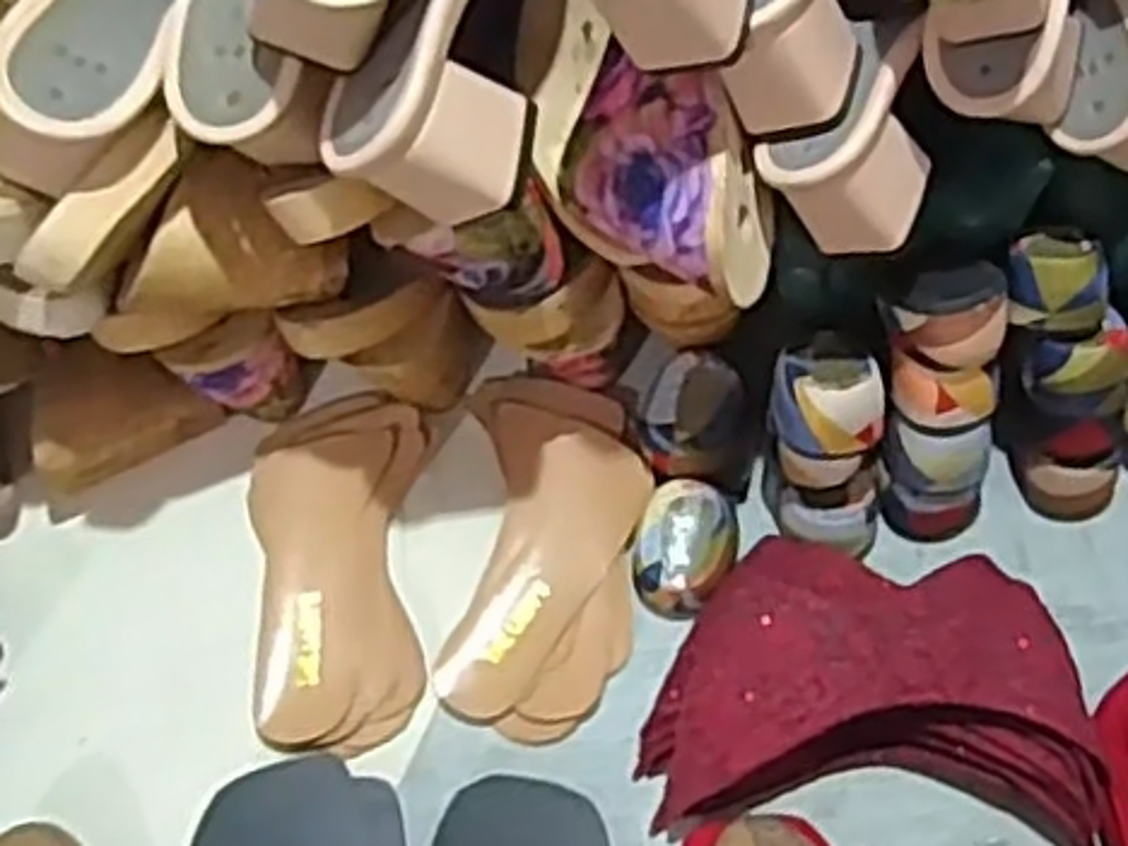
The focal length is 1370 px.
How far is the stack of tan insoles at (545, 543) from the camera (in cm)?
69.9
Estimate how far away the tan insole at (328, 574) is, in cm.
68.1
